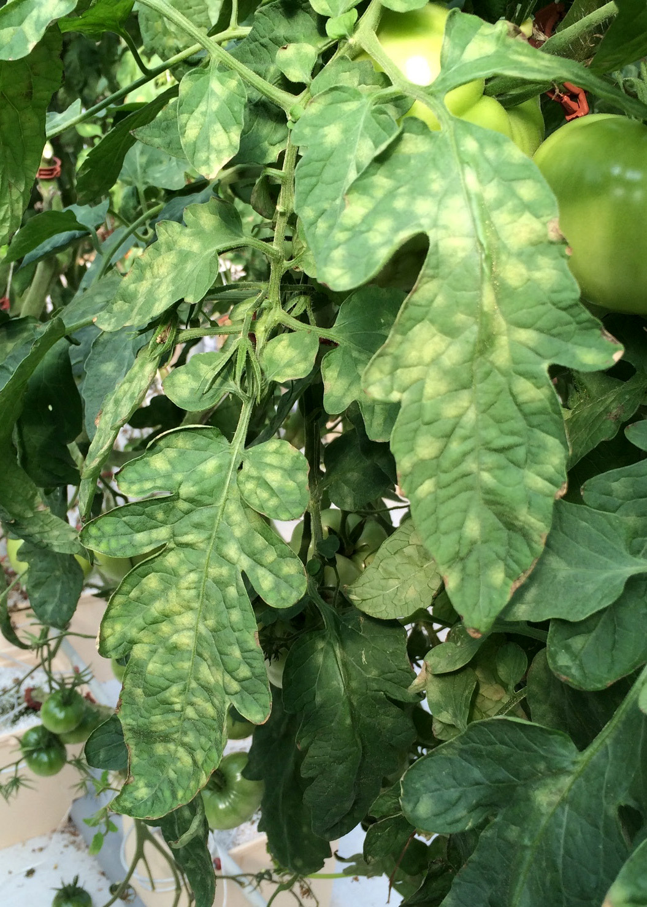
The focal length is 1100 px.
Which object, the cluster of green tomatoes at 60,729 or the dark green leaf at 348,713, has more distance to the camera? the cluster of green tomatoes
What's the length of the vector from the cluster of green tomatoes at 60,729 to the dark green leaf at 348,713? approximately 44.4cm
